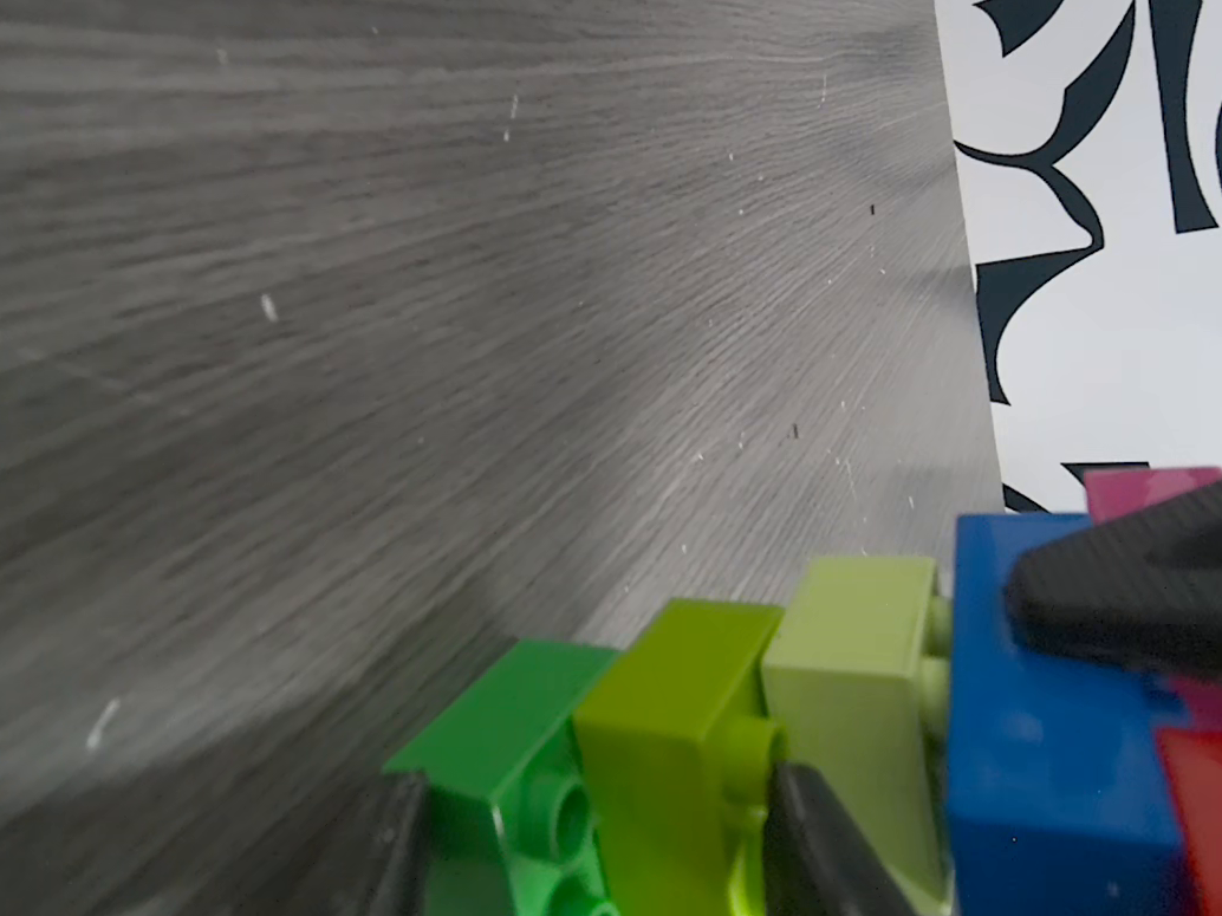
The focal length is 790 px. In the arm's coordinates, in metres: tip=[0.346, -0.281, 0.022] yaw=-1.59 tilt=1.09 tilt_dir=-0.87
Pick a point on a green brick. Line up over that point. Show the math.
Green brick: pixel (499, 868)
Where the gripper would land: (569, 820)
Offset right in the picture ≈ -0.017 m
Offset up in the picture ≈ 0.001 m
Picture right, in the arm's axes = (cos(yaw), sin(yaw)) = (cos(-1.59), sin(-1.59)) = (-0.019, -1.000)
Picture up, in the arm's axes = (-sin(yaw), cos(yaw)) = (1.000, -0.019)
Move = offset right · picture right + offset up · picture up = -0.017 · (-0.019, -1.000) + 0.001 · (1.000, -0.019) = (0.001, 0.017) m
New position = tip + move = (0.346, -0.281) + (0.001, 0.017) = (0.347, -0.264) m
Distance to move = √(0.001² + 0.017²) = 0.017 m
Lined up before the move (within 0.02 m)? 0.017 < 0.02, so yes
